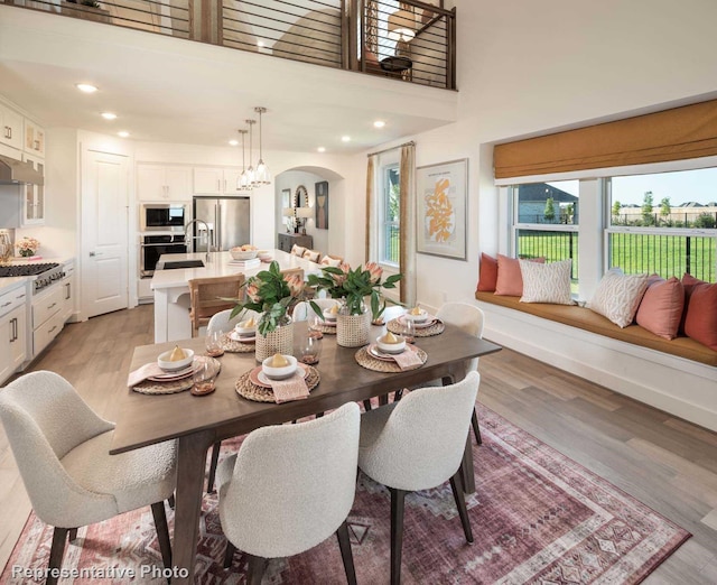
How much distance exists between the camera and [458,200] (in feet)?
16.4

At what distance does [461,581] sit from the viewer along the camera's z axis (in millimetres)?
1597

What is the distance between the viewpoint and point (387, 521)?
1.91 m

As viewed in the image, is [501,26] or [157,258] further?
[157,258]

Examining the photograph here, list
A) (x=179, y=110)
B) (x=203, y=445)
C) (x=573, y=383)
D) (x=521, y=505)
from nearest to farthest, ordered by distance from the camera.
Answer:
(x=203, y=445) → (x=521, y=505) → (x=573, y=383) → (x=179, y=110)

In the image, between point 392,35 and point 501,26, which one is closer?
point 501,26

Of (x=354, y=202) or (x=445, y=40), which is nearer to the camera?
(x=445, y=40)

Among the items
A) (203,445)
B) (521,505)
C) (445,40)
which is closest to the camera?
(203,445)

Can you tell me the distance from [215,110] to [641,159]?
3.96 metres

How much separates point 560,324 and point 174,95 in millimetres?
4139

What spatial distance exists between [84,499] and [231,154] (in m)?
6.09

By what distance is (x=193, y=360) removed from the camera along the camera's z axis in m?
1.75

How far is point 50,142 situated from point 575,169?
20.0 ft

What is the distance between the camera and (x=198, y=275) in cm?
367

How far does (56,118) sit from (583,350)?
20.1ft

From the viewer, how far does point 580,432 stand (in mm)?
2717

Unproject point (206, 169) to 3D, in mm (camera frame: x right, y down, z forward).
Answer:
(-2394, -1934, 6461)

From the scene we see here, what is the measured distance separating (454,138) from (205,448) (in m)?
4.63

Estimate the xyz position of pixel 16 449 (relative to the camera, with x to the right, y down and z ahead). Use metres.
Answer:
(-1.06, 0.49, 1.26)

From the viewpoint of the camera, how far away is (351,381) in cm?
165

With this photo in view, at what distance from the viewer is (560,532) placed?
1.84 m

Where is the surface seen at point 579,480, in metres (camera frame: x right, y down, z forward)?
(1.19, 1.01, 2.20)

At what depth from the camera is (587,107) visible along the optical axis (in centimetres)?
351
